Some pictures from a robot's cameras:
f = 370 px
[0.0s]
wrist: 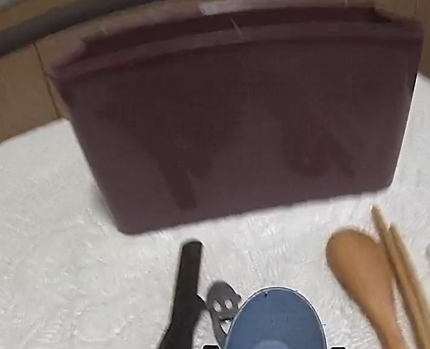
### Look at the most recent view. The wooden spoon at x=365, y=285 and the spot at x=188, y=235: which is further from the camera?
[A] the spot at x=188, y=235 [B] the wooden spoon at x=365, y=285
[A] the spot at x=188, y=235

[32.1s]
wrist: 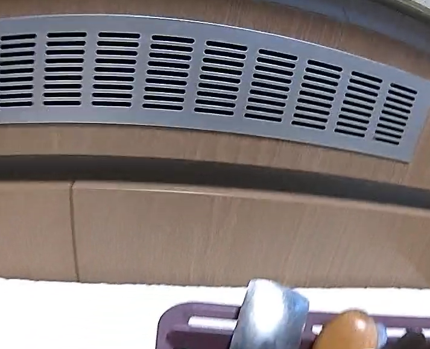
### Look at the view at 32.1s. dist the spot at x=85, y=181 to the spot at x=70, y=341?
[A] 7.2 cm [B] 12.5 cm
[B] 12.5 cm

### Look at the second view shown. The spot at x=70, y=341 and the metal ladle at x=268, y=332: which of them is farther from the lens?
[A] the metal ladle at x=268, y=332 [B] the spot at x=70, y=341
[B] the spot at x=70, y=341

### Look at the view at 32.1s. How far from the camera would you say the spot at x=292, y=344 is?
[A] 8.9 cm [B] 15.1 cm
[B] 15.1 cm

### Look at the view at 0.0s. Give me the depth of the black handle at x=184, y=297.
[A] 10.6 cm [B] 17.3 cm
[B] 17.3 cm

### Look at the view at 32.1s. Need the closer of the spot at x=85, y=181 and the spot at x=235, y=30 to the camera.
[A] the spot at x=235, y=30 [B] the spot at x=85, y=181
[A] the spot at x=235, y=30

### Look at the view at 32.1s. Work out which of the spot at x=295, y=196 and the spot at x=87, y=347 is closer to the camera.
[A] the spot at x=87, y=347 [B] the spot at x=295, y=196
[A] the spot at x=87, y=347

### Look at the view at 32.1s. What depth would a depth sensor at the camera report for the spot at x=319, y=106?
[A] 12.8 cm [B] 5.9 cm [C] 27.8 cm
[C] 27.8 cm

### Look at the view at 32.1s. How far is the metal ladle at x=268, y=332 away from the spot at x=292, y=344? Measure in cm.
1.2 cm

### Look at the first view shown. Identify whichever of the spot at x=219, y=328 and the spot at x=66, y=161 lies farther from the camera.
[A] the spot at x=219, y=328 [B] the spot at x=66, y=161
[B] the spot at x=66, y=161

